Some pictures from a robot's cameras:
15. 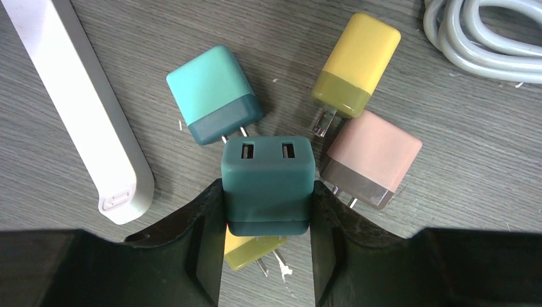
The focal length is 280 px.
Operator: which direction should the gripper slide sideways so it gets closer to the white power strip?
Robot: left
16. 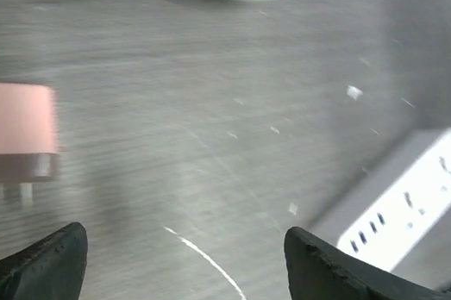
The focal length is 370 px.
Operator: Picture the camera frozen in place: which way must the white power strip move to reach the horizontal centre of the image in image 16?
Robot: left
